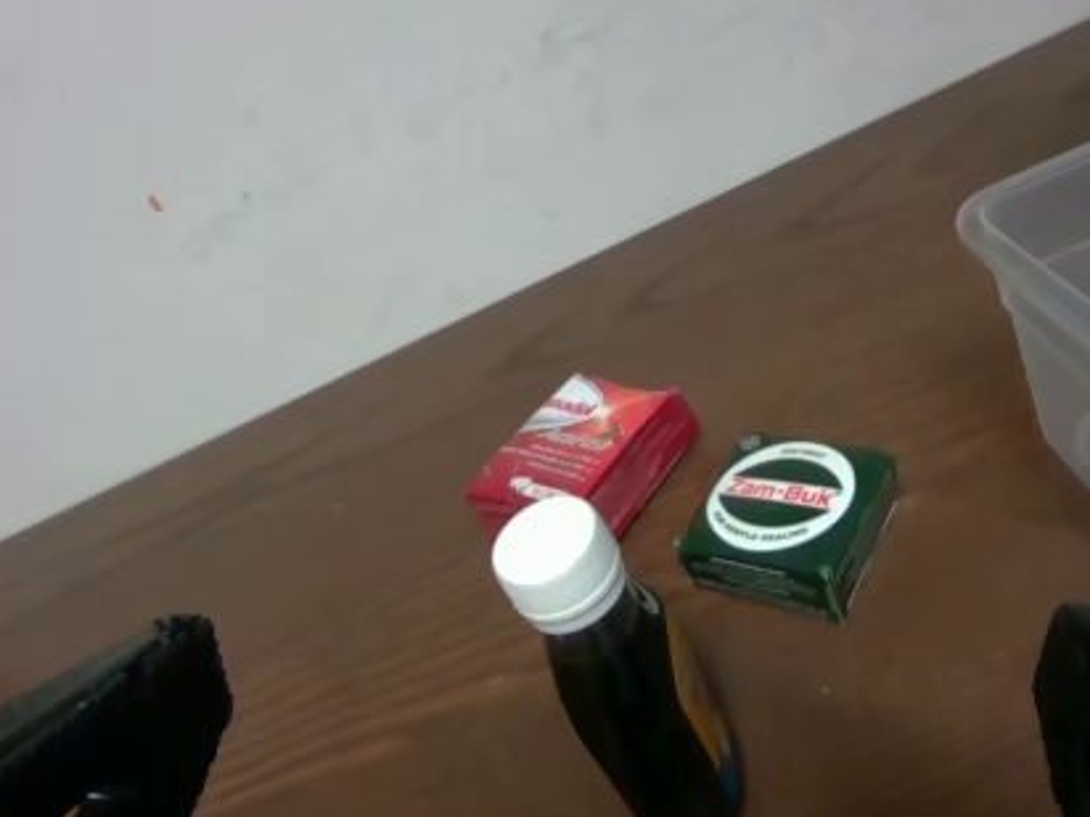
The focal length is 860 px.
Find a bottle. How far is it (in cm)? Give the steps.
Pixel: (646, 720)
Opposite edges: (561, 699), (681, 637)
Size in the image = sqrt((681 - 561)**2 + (699 - 637)**2) = 135 px
Physical size ~ 3.6 cm
Distance from the camera = focal length * physical size / size in the image = 860 * 3.6 / 135 = 22.9 cm
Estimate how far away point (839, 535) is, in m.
0.297
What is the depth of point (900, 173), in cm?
55.1
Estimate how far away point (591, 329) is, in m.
0.551
